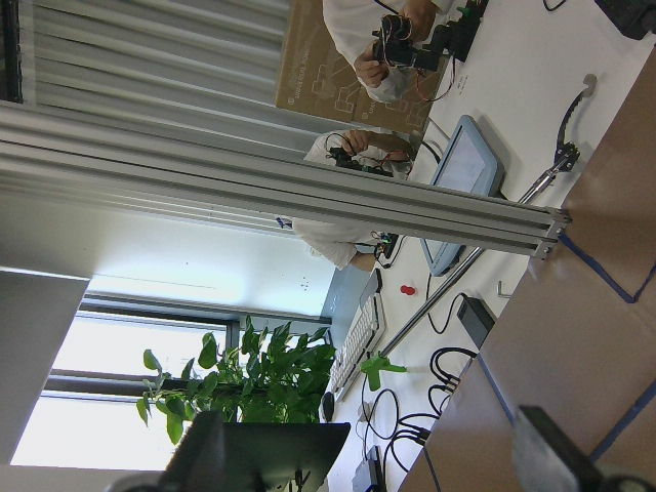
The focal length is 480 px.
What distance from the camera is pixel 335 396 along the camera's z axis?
5.304ft

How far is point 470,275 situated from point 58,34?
10.307ft

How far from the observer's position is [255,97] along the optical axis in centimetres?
331.2

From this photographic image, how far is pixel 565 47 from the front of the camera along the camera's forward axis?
774 mm

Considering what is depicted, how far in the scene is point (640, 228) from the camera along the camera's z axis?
0.509 meters

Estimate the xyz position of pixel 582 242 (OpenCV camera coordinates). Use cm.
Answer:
(30.8, -0.4, 58.2)

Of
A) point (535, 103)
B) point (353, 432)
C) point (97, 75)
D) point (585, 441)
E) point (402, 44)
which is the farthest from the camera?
point (97, 75)

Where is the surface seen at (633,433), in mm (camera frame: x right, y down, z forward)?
(308, 190, 480)

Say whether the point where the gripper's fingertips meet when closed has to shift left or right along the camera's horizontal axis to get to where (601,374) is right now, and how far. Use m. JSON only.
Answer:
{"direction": "right", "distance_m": 0.290}

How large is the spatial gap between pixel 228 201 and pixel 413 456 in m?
0.743

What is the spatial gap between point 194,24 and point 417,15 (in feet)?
7.514

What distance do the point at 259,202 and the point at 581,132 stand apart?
0.506m

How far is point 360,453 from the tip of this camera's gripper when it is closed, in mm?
1315

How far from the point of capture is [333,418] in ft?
5.412

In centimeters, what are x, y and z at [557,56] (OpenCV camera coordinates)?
(37.7, -31.5, 79.0)

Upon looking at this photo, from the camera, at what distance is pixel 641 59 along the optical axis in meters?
0.628

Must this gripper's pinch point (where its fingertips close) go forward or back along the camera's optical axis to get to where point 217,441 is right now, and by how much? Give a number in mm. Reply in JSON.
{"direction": "back", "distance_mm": 19}

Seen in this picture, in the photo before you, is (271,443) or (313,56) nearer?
(271,443)

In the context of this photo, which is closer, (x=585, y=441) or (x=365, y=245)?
(x=585, y=441)

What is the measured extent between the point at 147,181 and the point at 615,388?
543 mm

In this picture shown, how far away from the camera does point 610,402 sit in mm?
513

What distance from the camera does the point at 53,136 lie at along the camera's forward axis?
463 mm

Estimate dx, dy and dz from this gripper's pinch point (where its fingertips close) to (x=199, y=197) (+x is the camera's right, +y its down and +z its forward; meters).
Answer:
(-0.153, -0.110, 0.353)

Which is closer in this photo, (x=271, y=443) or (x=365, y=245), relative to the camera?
(x=271, y=443)

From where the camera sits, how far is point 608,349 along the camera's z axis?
52.6cm

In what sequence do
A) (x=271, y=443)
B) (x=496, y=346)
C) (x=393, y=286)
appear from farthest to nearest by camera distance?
(x=393, y=286)
(x=271, y=443)
(x=496, y=346)

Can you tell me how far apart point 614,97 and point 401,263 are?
2.299 feet
